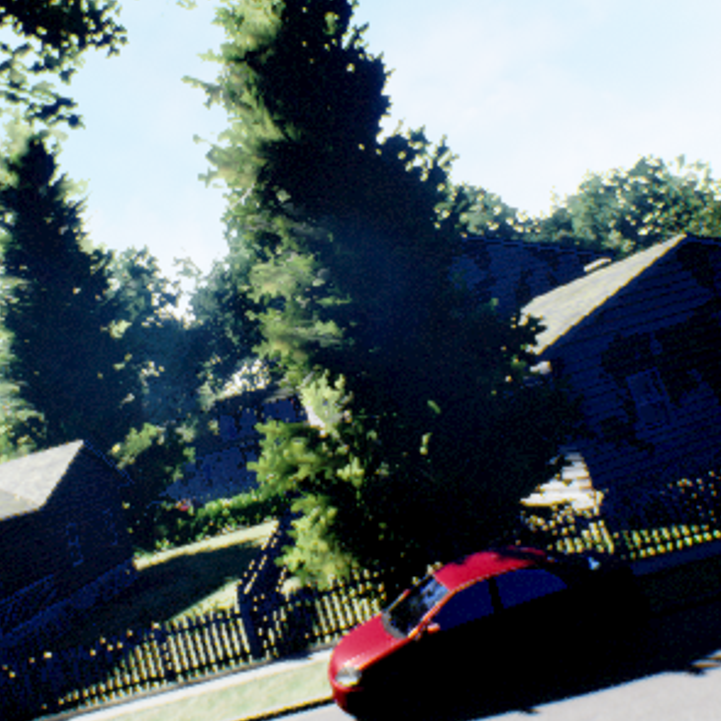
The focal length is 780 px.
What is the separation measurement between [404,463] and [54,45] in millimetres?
10058

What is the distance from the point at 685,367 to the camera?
883 inches

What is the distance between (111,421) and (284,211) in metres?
27.1

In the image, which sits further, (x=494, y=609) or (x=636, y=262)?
(x=636, y=262)

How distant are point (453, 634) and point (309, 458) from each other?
5.13 m

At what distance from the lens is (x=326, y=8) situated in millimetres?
17669

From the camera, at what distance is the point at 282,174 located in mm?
17133

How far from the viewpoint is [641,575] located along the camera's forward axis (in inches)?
634

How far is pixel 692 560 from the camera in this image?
1622 centimetres

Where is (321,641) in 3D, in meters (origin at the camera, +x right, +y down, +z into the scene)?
(-0.96, 5.88, 17.21)

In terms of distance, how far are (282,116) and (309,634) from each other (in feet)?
36.5

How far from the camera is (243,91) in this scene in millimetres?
16909

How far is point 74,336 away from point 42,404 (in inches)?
167

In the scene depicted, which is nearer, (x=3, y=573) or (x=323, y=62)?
(x=323, y=62)

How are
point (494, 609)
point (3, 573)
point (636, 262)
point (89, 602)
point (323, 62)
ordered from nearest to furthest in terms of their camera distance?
point (494, 609)
point (323, 62)
point (636, 262)
point (3, 573)
point (89, 602)

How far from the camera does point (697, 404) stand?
22.4 m

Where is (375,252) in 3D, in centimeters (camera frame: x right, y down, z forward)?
(23, -242, 1718)

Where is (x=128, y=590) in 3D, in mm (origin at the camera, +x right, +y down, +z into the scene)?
(-10338, 9959, 34096)

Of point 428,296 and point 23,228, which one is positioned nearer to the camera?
point 428,296

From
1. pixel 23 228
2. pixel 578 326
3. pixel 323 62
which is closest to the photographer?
pixel 323 62

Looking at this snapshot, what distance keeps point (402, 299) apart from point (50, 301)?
2903 centimetres

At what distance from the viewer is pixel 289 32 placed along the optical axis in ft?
53.9

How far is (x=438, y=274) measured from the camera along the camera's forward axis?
1636cm
